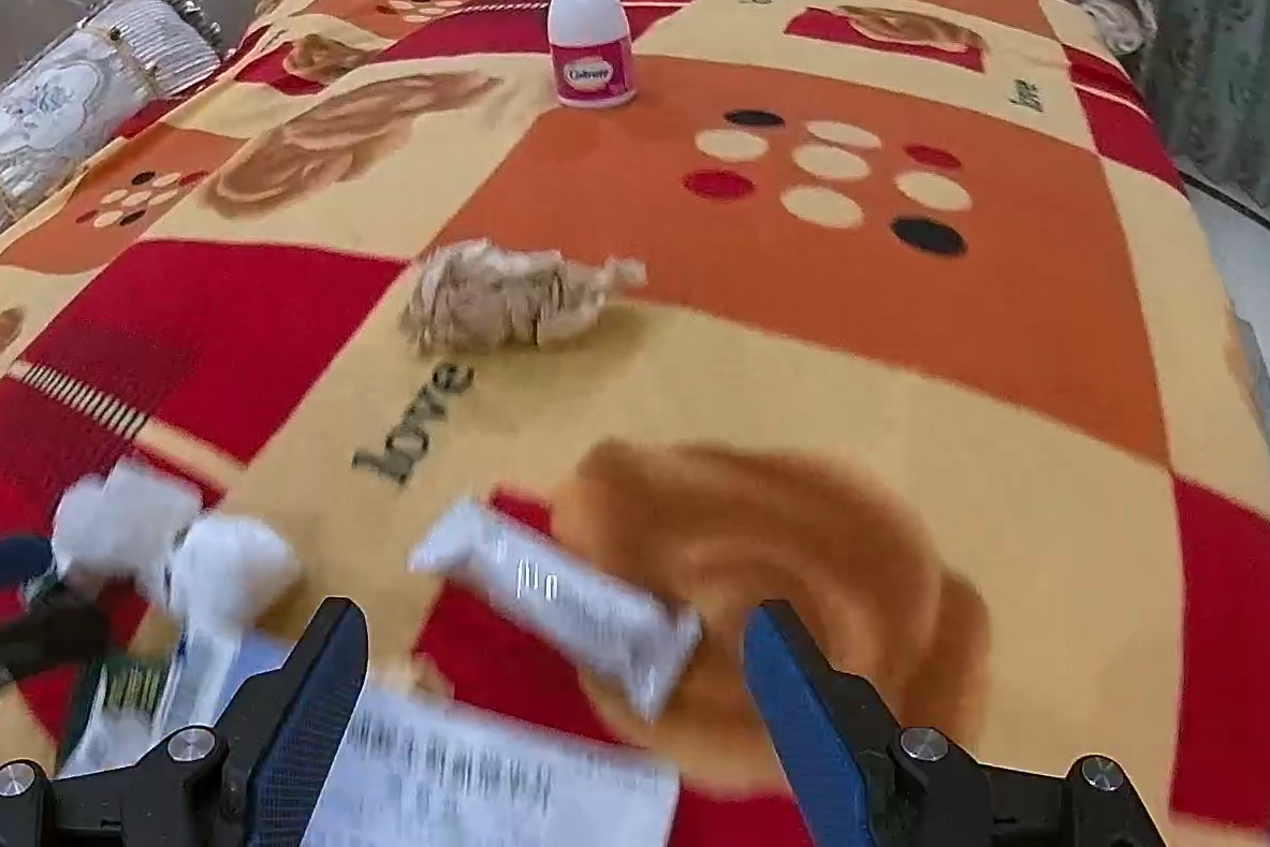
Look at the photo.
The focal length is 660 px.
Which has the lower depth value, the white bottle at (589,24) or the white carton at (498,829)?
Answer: white carton
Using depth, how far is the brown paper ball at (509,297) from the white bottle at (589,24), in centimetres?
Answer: 21.8
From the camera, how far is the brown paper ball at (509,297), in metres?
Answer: 0.226
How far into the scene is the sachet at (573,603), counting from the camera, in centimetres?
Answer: 16.6
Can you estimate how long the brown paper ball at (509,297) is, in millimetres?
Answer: 92
